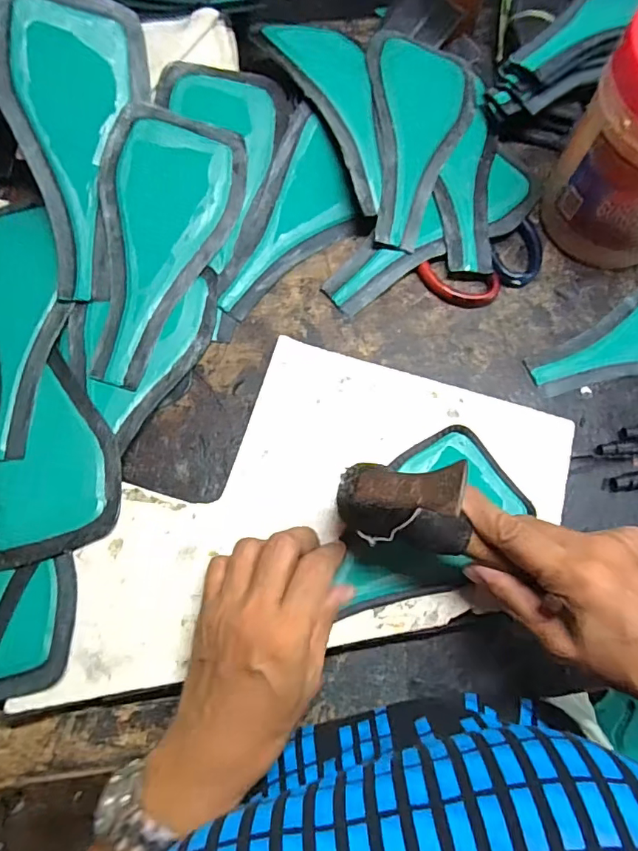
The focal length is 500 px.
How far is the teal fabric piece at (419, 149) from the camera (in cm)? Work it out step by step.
Edge pixels: (402, 36), (412, 250)
True size ≈ 18.2 cm
Apparent size = √((412 - 402)² + (250 - 36)²) = 214 px
Distance from the camera = focal length · true size / apparent size = 500 · 18.2 / 214 = 42.5 cm
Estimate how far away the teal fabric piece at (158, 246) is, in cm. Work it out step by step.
Edge pixels: (193, 121), (100, 380)
True size ≈ 21.0 cm
Apparent size = √((193 - 100)² + (380 - 121)²) = 275 px
Distance from the camera = focal length · true size / apparent size = 500 · 21.0 / 275 = 38.2 cm
